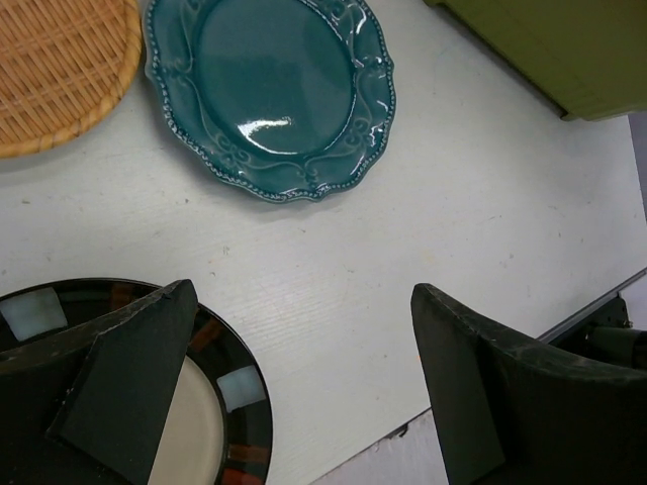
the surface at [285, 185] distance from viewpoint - 296 millimetres
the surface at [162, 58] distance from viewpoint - 255 millimetres
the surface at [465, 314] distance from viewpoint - 106 millimetres
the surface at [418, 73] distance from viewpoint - 391 millimetres
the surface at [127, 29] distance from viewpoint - 246 millimetres
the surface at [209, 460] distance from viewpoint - 271 millimetres
